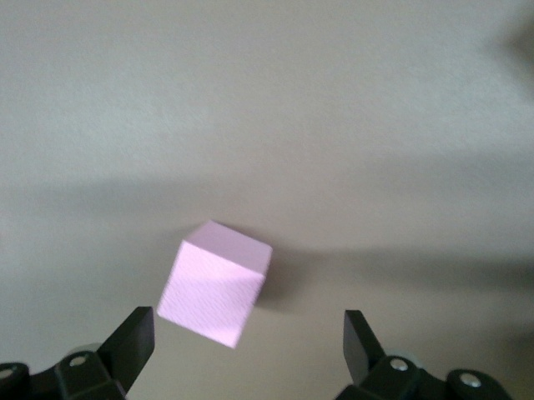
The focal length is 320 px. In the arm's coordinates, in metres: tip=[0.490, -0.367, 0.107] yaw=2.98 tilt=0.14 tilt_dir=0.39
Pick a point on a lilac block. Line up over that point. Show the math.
Lilac block: at (219, 270)
Spot straight below the gripper: (263, 284)
Gap right in the image ≈ -0.029 m
Gap up in the image ≈ 0.009 m
Image right, in the arm's axes = (cos(yaw), sin(yaw)) = (cos(2.98), sin(2.98)) = (-0.987, 0.161)
Image up, in the arm's axes = (-sin(yaw), cos(yaw)) = (-0.161, -0.987)
Move = gap right · image right + gap up · image up = -0.029 · (-0.987, 0.161) + 0.009 · (-0.161, -0.987) = (0.027, -0.014) m
Goal = tip + move = (0.490, -0.367) + (0.027, -0.014) = (0.517, -0.381) m
Distance to move = √(0.027² + (-0.014)²) = 0.030 m
Lined up before the move (within 0.02 m)? 0.030 ≥ 0.02, so no
